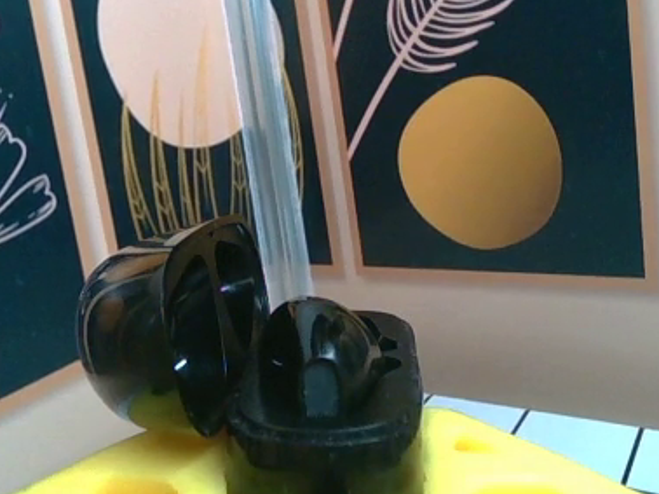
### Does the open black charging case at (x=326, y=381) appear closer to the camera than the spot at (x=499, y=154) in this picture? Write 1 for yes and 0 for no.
1

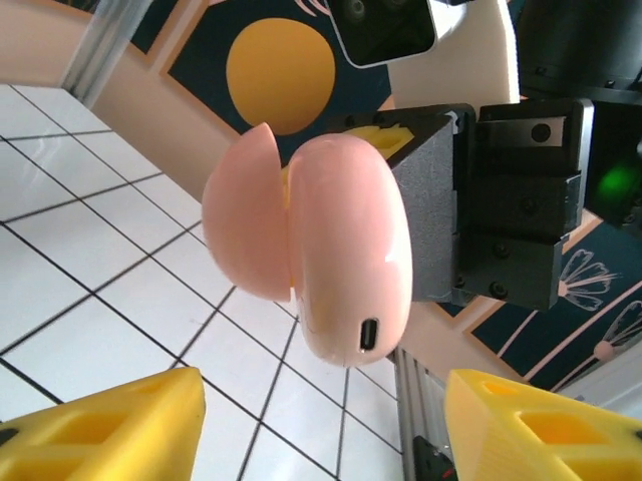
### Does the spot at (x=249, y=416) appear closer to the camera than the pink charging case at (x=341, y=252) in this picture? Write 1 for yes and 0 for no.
0

